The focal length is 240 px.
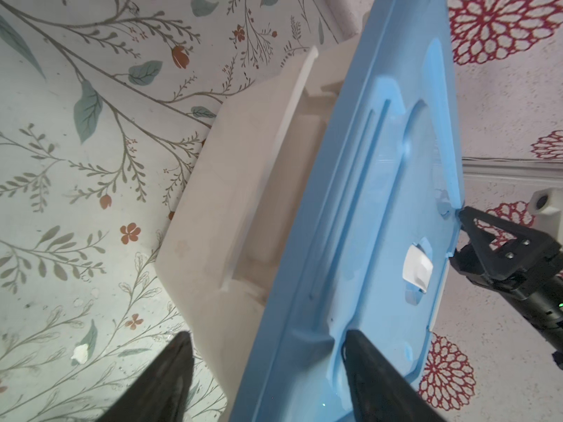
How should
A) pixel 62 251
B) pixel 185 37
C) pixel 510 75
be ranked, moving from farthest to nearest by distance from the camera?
pixel 510 75 → pixel 185 37 → pixel 62 251

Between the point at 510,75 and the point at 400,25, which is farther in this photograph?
the point at 510,75

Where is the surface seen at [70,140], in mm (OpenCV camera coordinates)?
(-146, -46, 156)

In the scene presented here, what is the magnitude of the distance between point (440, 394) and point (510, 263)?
57.9cm

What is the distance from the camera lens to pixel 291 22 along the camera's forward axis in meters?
0.287

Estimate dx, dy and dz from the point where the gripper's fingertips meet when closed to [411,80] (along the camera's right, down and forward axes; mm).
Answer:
(63, -105, 13)

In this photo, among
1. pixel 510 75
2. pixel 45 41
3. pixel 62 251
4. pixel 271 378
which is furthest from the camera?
pixel 510 75

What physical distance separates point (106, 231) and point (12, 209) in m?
0.054

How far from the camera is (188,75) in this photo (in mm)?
206

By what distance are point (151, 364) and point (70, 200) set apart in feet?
0.488

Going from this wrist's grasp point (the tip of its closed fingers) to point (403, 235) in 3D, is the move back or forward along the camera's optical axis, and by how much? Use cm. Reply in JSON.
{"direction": "forward", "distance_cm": 5.0}

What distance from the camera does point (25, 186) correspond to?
0.473ft

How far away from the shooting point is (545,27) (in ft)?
1.067

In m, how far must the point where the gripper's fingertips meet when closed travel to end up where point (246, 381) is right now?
0.020

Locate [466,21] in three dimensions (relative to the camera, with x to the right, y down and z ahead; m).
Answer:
(0.262, -0.252, 0.345)

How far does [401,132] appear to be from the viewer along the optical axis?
11.4cm

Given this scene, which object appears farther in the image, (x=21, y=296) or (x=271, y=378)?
(x=21, y=296)

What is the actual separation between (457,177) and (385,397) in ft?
0.773

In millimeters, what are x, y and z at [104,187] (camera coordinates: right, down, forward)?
(-136, -17, 175)

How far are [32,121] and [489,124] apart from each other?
74.1 cm

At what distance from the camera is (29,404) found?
6.56 inches

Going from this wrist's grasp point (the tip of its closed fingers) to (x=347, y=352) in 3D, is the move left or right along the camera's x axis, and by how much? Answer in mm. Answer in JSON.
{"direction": "right", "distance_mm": 31}

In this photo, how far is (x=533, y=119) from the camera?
0.484m

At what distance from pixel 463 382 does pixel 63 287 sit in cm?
85.7

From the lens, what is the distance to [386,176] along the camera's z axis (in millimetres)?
111

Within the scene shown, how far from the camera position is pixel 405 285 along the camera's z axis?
173 millimetres

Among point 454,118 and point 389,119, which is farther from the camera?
point 454,118
